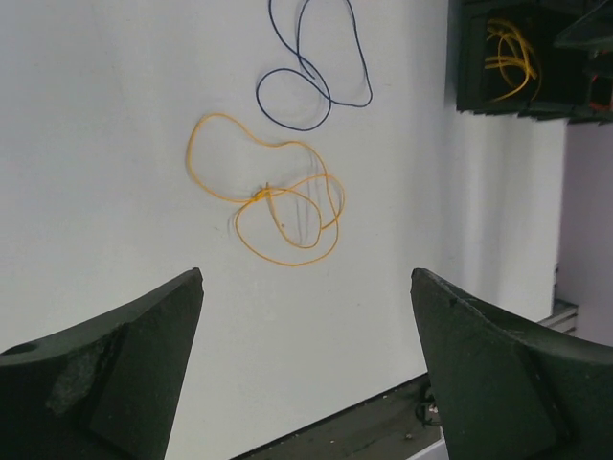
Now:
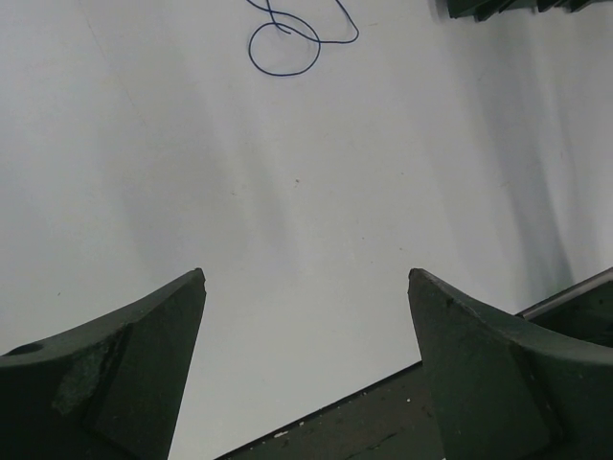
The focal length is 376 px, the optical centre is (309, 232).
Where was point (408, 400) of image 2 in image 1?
[332, 441]
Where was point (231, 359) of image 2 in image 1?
hidden
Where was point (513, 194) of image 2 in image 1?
[457, 267]
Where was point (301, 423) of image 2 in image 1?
out of view
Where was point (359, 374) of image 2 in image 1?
[296, 417]
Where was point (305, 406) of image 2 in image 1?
[239, 447]
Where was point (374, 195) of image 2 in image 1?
[349, 251]
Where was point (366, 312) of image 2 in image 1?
[315, 360]
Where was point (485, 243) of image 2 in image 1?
hidden
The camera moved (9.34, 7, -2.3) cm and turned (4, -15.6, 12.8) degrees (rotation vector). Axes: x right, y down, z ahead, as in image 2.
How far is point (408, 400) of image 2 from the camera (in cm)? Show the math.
Match in image 1: (332, 441)
Lens distortion: small
Corrected for the turn = (332, 441) rotated by (-4, 15.6, -12.8) degrees = (498, 471)
Shift in x = 498 - 408 = 90 px
Pixels from centre = 498 - 309 = 189 px
Depth = (focal length · move right - pixels from centre · move ahead) / shift = (376 · 9.34 - 189 · (-2.3)) / 90 = (3511.84 - (-434.7)) / 90 = 3946.54 / 90 = 43.9 cm
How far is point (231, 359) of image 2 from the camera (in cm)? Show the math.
Match in image 1: hidden, so can't triangulate
Depth by eye ≈ 39.1 cm
